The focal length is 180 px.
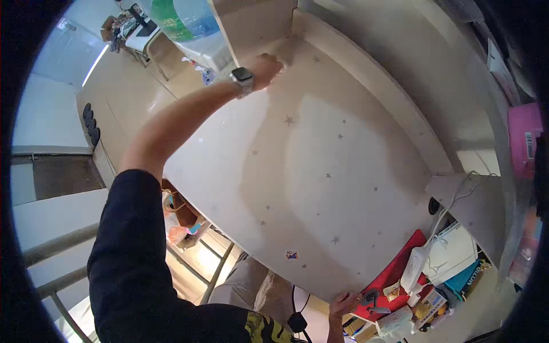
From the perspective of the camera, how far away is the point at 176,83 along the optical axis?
1.357 metres

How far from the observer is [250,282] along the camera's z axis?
2.209 feet

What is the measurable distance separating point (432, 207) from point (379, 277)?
12.05 inches

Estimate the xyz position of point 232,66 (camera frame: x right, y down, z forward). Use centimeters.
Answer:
(-13.1, -30.3, 39.6)

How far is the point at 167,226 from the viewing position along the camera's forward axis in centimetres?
57.7

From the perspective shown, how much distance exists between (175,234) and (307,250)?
0.507m

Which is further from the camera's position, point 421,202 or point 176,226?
point 176,226

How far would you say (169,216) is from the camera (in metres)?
0.596

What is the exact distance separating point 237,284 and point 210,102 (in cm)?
65.8

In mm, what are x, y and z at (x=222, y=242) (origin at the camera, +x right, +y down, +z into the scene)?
(-445, 495, 1223)

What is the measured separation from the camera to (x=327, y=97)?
1.377 feet

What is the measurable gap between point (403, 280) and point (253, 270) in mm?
688

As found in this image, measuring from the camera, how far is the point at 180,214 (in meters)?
0.463

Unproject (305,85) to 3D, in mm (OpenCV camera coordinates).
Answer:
(63, -242, 416)

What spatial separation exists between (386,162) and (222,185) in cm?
45.6

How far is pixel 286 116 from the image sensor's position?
424mm

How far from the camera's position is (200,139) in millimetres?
426

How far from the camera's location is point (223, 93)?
0.881 ft

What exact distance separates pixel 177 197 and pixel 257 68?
0.410m
